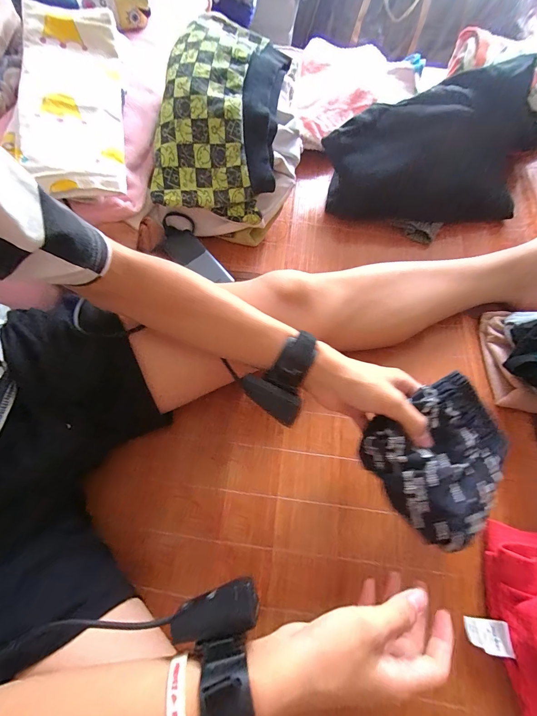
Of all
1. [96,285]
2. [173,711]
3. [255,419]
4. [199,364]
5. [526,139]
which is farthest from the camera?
[526,139]

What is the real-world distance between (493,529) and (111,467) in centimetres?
50.3

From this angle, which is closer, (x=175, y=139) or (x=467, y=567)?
(x=467, y=567)

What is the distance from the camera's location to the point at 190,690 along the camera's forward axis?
225 mm

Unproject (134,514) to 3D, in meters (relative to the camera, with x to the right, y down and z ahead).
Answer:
(-0.177, 0.207, 0.412)

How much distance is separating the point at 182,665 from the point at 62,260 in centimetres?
33.6

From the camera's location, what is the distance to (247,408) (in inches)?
17.85

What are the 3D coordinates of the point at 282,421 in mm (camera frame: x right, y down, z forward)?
(15, 68, 338)

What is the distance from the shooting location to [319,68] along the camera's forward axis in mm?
700

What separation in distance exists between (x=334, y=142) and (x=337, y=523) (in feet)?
1.984

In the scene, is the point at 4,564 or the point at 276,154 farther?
the point at 276,154

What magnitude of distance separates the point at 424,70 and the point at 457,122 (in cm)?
35.5

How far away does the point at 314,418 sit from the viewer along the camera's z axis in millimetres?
454

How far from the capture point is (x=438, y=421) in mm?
325

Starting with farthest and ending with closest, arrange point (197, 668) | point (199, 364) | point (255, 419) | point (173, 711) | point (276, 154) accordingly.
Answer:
point (276, 154), point (255, 419), point (199, 364), point (197, 668), point (173, 711)

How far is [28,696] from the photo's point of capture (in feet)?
0.747

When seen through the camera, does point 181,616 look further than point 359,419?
No

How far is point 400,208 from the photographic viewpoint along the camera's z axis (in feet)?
2.029

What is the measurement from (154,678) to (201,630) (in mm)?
43

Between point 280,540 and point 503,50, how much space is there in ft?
3.147

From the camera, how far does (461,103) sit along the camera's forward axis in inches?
20.52

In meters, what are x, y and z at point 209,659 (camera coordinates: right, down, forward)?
(-0.045, 0.233, 0.242)

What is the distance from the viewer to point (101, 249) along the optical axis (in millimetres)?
287
